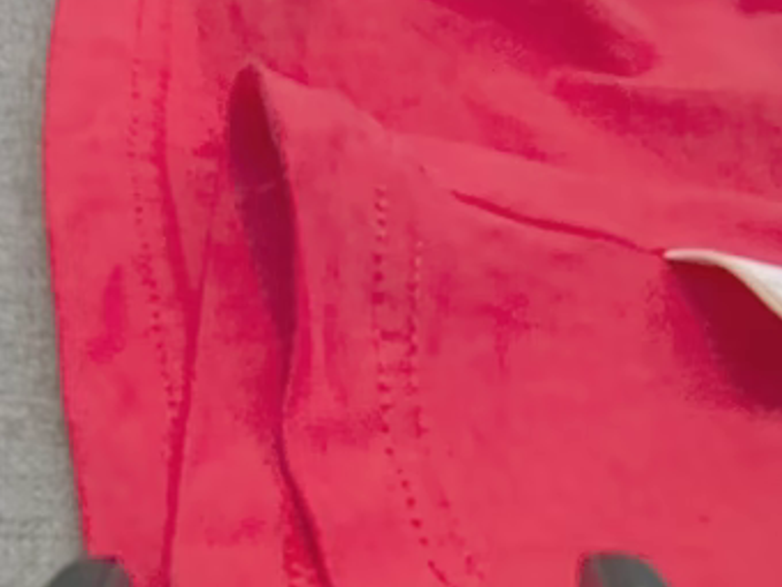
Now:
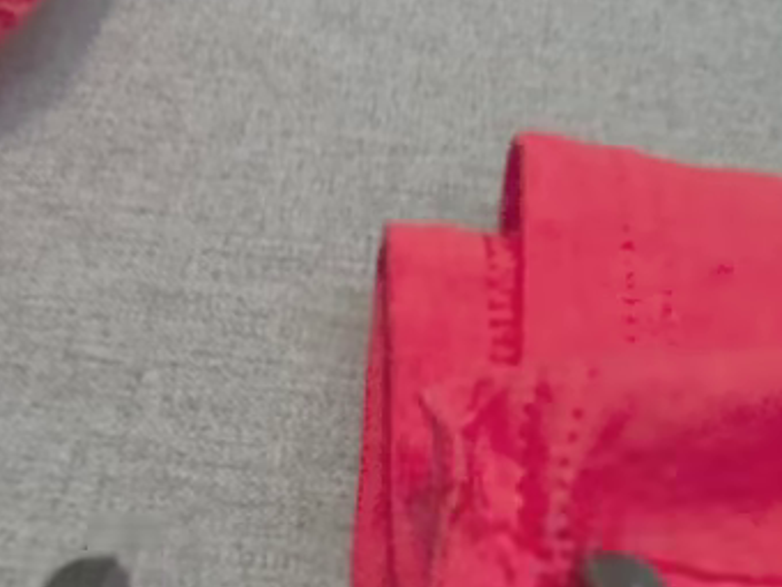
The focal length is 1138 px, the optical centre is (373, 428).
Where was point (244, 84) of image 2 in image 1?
out of view
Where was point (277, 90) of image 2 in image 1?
out of view
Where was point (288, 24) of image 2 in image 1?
out of view
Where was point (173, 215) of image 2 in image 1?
out of view
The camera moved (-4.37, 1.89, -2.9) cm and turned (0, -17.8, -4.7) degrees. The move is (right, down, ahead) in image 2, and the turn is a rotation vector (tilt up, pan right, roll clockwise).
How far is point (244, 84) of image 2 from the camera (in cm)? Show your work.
In image 1: out of view, so can't triangulate
Depth by eye ≈ 18.1 cm
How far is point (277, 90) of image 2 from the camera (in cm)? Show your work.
In image 1: out of view, so can't triangulate
Depth by eye ≈ 18.0 cm
